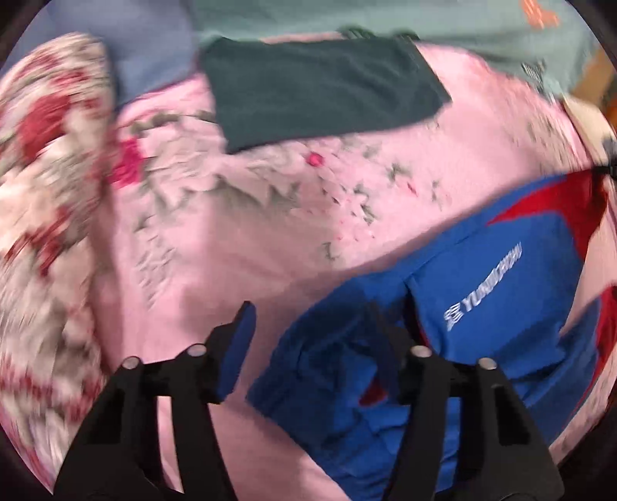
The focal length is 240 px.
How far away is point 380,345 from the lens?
9.0 centimetres

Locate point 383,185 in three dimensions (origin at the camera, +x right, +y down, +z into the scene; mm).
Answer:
(65, -52, 193)

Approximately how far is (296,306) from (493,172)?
0.872 ft

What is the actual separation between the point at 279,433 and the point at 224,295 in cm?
11.0

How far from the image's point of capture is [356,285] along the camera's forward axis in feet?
0.47

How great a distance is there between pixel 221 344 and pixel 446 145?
27.3 centimetres

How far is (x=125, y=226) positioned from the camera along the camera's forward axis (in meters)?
0.18

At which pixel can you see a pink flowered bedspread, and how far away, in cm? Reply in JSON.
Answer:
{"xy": [239, 239], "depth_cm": 17.3}

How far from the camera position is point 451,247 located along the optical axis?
166 mm

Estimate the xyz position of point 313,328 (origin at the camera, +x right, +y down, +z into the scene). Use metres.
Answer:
(0.003, 0.053, 0.147)

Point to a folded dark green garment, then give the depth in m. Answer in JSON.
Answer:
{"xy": [320, 89], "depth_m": 0.202}

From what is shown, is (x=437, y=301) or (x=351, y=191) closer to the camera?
(x=437, y=301)

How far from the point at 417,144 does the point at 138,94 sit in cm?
34.2

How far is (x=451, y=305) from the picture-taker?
15.6 centimetres

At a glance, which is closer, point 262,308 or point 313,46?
point 262,308

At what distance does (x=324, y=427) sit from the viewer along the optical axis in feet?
0.42

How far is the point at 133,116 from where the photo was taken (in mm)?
199

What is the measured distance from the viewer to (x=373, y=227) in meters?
0.18

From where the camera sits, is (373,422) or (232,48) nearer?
(373,422)

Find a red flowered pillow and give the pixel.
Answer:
[46, 200]
